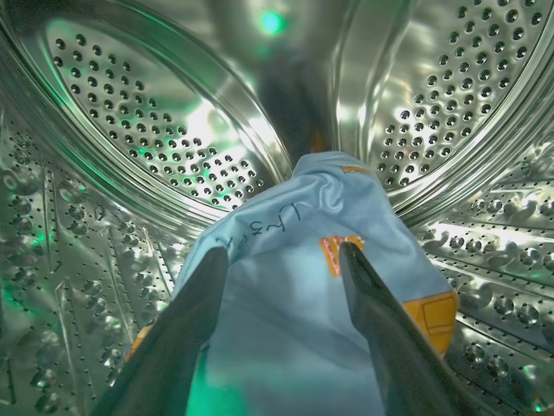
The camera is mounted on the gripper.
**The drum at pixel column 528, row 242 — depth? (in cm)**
22.4 centimetres

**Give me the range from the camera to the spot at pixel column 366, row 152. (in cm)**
30.6 centimetres

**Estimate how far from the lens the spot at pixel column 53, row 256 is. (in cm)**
25.6 centimetres

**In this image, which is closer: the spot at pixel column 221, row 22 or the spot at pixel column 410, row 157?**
The spot at pixel column 221, row 22

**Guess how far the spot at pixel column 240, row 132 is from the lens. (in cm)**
31.2 centimetres

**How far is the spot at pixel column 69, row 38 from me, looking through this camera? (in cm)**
26.2 centimetres

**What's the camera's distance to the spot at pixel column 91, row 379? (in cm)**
22.0 centimetres

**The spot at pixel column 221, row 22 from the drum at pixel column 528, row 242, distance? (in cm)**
32.3 centimetres

